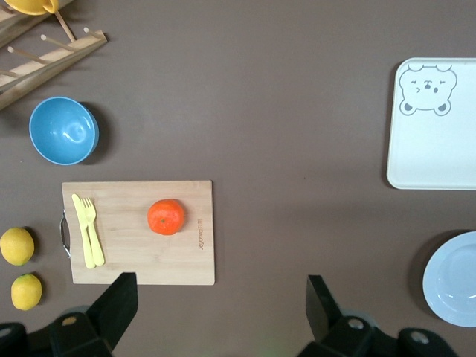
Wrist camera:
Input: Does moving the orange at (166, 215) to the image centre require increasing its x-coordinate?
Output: yes
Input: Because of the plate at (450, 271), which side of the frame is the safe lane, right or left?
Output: left
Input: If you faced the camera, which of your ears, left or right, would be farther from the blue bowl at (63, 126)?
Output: left
